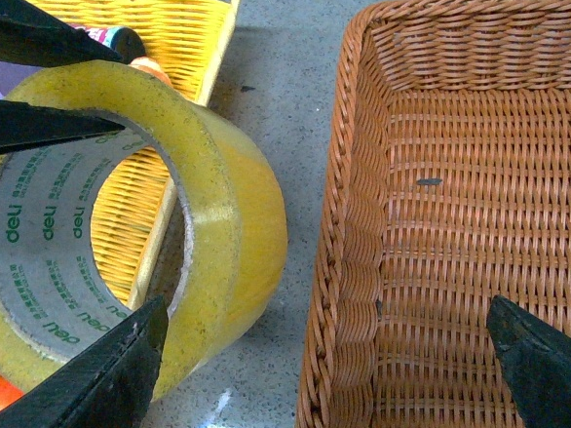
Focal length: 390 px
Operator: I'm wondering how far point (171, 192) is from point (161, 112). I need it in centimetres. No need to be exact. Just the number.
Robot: 13
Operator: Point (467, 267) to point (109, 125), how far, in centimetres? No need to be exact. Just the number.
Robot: 21
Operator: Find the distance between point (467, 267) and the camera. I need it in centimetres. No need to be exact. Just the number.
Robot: 24
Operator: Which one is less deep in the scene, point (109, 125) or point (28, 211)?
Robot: point (109, 125)
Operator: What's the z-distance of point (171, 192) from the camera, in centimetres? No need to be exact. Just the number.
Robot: 24
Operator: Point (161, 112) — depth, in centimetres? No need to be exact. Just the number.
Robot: 12
